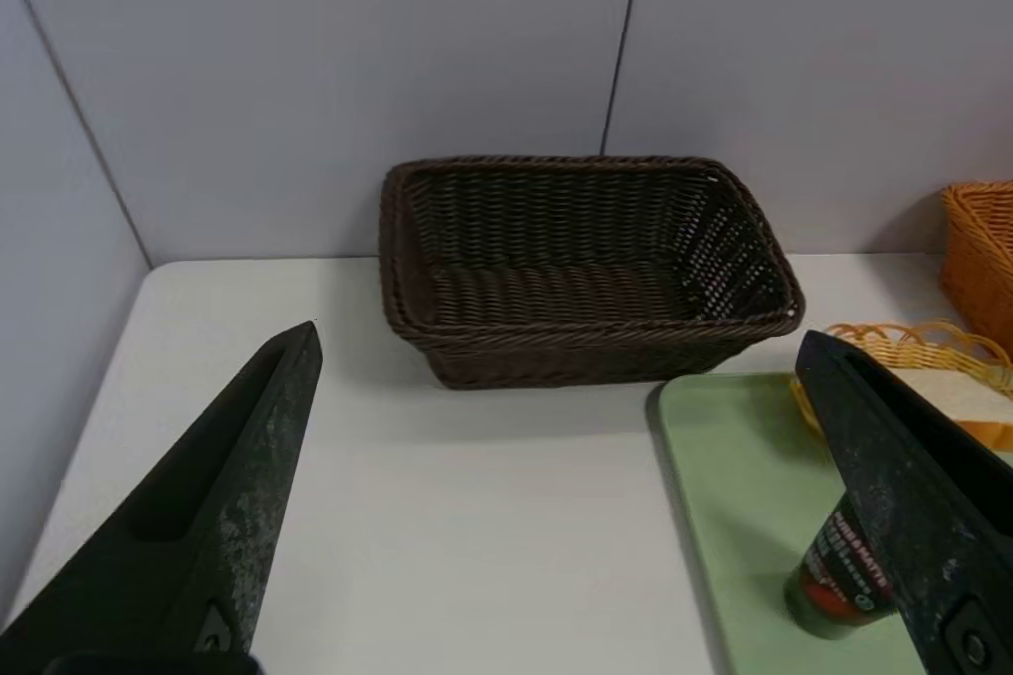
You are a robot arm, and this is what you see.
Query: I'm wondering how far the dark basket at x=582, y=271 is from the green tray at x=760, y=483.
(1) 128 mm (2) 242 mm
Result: (2)
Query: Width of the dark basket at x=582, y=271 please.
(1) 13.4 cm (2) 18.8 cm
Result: (2)
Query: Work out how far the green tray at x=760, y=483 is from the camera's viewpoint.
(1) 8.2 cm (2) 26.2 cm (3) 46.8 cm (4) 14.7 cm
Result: (3)
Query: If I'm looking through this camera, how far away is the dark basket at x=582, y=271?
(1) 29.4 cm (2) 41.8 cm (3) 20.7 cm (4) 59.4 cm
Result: (4)
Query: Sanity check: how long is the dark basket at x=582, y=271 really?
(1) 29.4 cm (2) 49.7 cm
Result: (1)
